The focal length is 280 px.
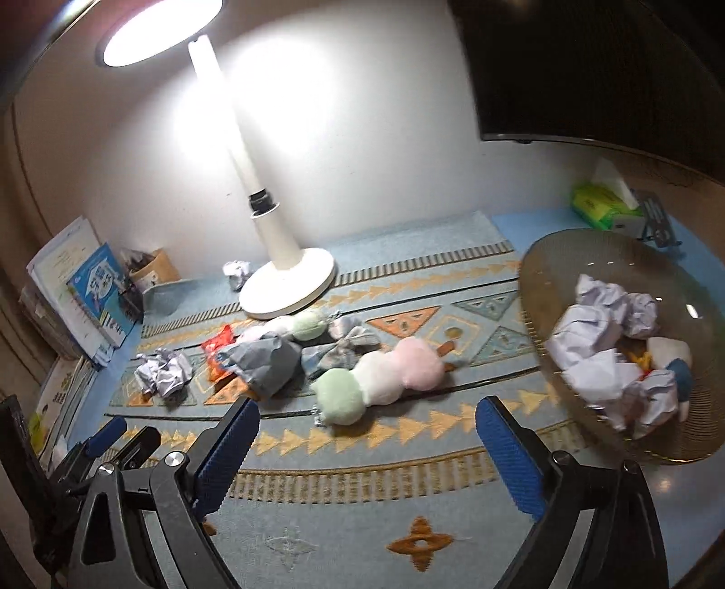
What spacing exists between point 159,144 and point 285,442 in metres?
0.510

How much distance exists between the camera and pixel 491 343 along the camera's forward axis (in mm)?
246

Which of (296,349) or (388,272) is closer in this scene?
(296,349)

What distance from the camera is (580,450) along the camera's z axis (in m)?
0.149

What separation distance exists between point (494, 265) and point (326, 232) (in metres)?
0.270

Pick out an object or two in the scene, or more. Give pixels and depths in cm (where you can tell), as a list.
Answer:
- pastel plush [381, 380]: 21.8 cm
- wire basket [534, 290]

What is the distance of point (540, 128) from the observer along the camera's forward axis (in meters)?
0.229

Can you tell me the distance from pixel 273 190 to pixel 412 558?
0.483m

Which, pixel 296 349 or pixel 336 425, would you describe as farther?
pixel 296 349

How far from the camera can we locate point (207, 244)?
451mm

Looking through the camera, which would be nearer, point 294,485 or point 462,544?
point 462,544

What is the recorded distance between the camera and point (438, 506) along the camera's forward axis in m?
0.159

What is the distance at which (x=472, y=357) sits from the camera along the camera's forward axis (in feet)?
0.793

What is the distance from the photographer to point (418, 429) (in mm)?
207

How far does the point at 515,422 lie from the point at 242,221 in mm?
482

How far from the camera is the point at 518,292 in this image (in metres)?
0.181

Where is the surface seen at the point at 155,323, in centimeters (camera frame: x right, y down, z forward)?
(-42.2, 0.3, 44.6)

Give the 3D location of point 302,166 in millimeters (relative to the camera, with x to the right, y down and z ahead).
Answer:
(-95, -236, 371)
